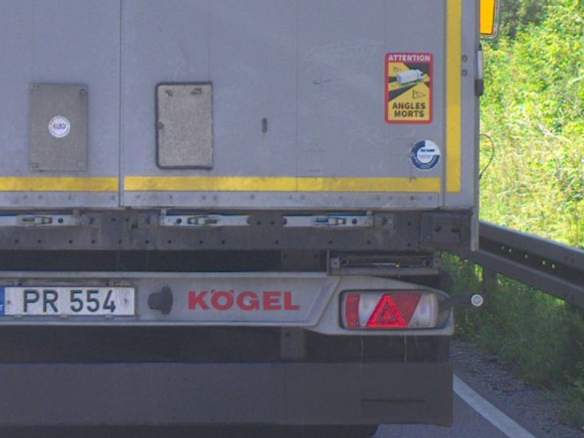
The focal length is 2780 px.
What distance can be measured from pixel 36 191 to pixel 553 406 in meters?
5.69

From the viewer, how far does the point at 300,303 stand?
32.6 ft

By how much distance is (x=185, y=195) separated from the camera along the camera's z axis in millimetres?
9690

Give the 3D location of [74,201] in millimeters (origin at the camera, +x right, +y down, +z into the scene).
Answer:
(-752, -62, 9602)

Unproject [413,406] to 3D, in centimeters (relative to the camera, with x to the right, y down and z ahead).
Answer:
(43, 66, 983)

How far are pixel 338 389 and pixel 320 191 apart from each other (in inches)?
27.8

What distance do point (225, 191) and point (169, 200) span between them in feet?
0.65

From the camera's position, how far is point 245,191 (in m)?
9.65

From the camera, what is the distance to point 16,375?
1073 centimetres

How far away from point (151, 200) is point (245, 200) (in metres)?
0.33

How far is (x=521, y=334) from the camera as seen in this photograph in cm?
1822

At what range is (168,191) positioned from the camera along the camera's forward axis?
963cm

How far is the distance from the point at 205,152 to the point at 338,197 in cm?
51

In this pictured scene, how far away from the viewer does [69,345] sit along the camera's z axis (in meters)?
10.9

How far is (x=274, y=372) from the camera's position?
1088 cm

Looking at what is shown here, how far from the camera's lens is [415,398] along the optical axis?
32.2 feet

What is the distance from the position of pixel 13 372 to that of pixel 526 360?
682 cm

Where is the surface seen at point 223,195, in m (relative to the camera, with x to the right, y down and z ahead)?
(-0.24, -0.08, 9.69)
